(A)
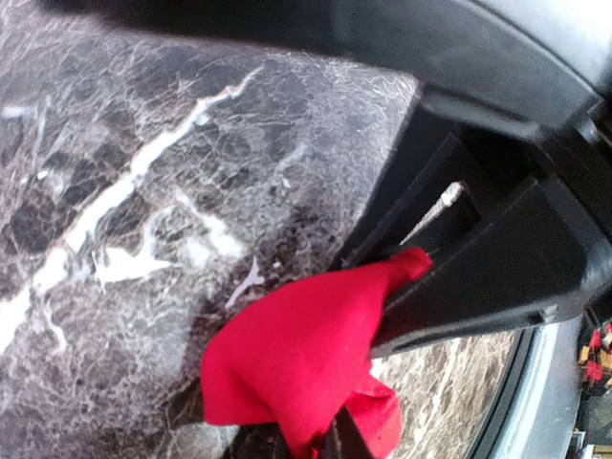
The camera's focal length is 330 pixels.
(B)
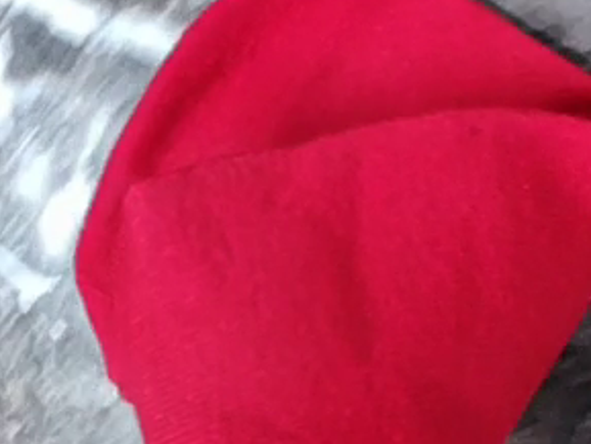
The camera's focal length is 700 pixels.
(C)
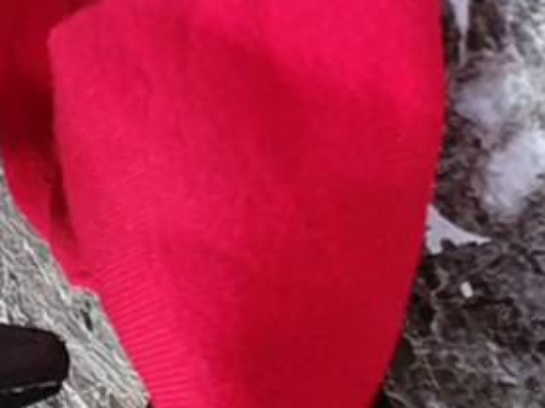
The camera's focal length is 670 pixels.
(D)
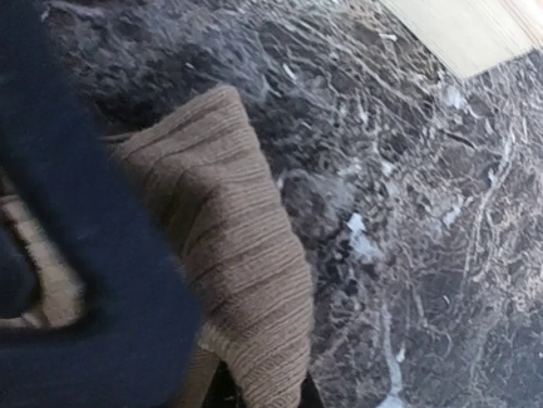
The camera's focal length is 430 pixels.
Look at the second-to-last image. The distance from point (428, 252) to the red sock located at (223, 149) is 0.039 meters.
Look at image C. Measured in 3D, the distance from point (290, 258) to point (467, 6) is 0.037 meters.
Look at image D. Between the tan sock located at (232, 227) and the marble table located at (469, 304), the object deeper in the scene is the marble table.
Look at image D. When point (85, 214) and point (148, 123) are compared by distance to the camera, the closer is point (85, 214).
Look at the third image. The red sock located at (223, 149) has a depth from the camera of 0.063 meters.
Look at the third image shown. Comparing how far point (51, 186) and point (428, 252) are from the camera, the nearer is point (428, 252).
